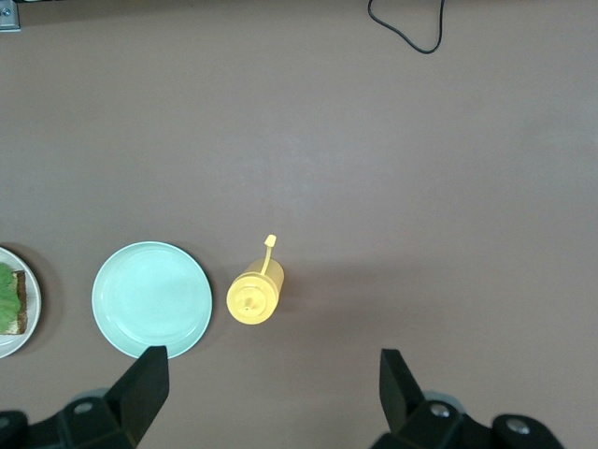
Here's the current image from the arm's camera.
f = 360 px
Tell me if the spot at pixel 200,187 is nearer to the camera than 41 cm.
No.
please estimate depth for the spot at pixel 145,153
Give it in centimetres. Leave out the unit.
60
What's the length of the vector from the spot at pixel 556,150 to the spot at pixel 465,79, in centimetres? Leave out the unit.
19
At what distance from the camera does the spot at pixel 499,65 appear, in centimetres? Leave out the unit.
59
Estimate how far the spot at pixel 581,361 lies from the spot at pixel 200,187 in the physical scene. Give it in centimetres. Leave out the unit.
71
